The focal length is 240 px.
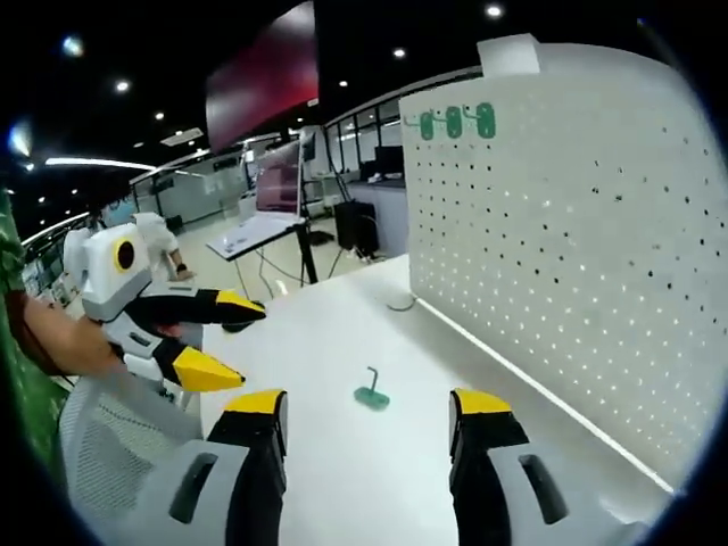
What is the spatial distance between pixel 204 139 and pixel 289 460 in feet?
21.87

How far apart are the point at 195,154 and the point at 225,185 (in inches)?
53.71

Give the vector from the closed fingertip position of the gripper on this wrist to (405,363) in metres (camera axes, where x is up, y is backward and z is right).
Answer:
(-0.062, -0.200, 0.042)

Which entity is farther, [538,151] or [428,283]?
[428,283]

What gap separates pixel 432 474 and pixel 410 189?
40.0 cm

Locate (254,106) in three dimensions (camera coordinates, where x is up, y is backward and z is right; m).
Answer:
(0.498, -0.492, -0.323)

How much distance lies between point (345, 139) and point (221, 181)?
3332 mm

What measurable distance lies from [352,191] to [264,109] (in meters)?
2.34

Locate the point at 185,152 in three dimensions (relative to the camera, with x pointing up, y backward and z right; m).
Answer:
(3.340, -4.221, -4.726)

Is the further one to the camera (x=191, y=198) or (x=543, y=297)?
(x=191, y=198)

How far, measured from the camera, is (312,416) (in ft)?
0.85

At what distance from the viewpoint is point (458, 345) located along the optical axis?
1.131 feet

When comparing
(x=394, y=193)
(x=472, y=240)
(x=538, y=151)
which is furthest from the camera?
(x=394, y=193)

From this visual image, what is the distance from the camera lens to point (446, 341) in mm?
356

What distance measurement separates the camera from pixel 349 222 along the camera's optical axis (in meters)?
2.55

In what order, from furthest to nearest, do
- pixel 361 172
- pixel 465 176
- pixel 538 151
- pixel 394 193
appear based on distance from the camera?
pixel 361 172
pixel 394 193
pixel 465 176
pixel 538 151

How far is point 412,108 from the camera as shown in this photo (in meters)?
0.29

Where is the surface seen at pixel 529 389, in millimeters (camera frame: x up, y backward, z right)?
(-145, -245, 216)

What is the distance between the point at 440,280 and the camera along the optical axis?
38.0cm

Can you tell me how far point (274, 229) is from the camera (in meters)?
0.65

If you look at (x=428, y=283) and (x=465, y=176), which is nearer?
(x=465, y=176)

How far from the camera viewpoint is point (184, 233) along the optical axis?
5.03m

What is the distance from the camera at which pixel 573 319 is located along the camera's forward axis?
0.606 ft

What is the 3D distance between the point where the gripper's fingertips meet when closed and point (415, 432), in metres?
0.16

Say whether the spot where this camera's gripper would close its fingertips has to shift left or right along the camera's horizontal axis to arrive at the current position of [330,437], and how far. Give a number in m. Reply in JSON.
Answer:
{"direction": "left", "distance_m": 0.054}

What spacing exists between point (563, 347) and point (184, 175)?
7.13m

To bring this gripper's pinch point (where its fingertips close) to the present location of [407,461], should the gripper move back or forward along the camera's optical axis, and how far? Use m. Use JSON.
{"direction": "forward", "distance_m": 0.071}
